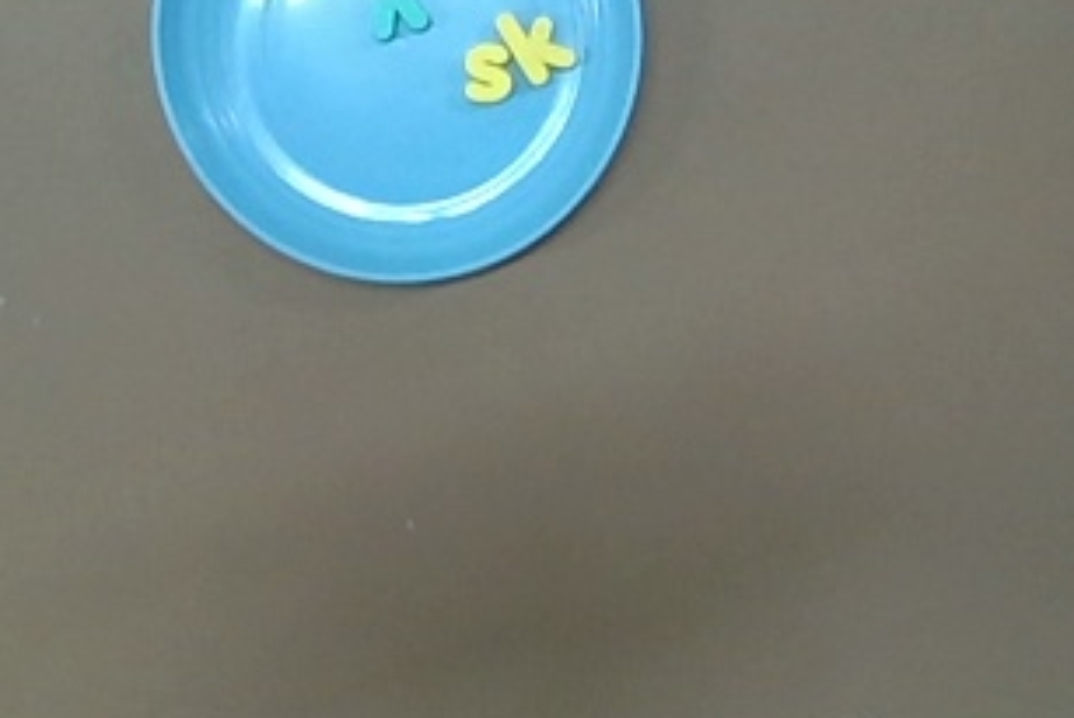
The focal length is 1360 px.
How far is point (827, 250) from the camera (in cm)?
57.9
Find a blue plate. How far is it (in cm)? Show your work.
Pixel: (397, 22)
Edges: (155, 35), (638, 35)
Span in pixels = 638 - 155 = 483 px
True span ≈ 19.5 cm
Depth = focal length * true span / span in pixels = 1360 * 19.5 / 483 = 54.9 cm
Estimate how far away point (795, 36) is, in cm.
56.9
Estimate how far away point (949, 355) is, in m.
0.584
